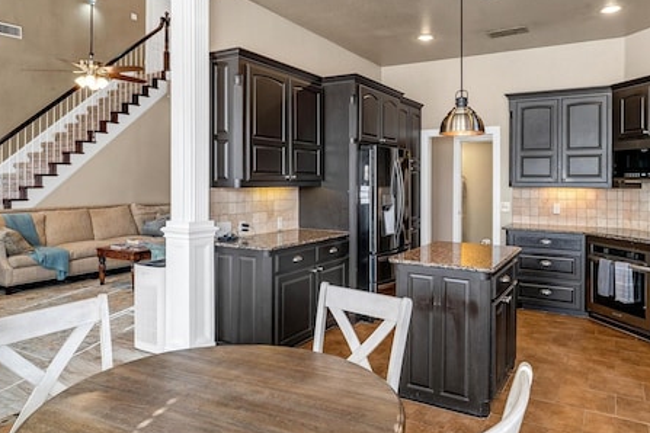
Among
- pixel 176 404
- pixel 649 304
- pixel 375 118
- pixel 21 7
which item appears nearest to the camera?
pixel 176 404

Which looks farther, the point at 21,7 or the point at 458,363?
the point at 21,7

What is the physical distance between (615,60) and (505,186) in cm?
184

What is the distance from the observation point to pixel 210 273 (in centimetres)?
383

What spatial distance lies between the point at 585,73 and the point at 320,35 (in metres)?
3.06

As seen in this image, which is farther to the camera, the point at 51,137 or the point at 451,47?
the point at 51,137

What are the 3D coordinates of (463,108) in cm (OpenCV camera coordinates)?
(100, -78, 341)

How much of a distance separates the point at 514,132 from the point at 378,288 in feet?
7.69

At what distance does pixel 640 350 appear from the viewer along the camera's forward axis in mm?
3987

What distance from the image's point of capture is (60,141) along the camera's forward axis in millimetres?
8020

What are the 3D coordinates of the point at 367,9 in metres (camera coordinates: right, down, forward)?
(0.40, -1.96, 4.49)

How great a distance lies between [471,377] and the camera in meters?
2.91

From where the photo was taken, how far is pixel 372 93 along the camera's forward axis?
4.95 metres

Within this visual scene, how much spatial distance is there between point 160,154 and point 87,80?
2.71 meters

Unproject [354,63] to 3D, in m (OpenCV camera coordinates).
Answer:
(0.38, -1.96, 6.09)

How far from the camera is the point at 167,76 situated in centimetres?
882

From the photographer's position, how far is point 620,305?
4.40 m

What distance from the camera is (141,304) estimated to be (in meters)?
3.96

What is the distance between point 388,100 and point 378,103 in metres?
0.28

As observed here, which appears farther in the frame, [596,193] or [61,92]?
[61,92]

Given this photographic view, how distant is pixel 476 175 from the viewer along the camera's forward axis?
321 inches

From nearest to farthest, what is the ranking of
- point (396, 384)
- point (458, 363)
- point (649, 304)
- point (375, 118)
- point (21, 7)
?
point (396, 384)
point (458, 363)
point (649, 304)
point (375, 118)
point (21, 7)

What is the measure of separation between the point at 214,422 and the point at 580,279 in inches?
182
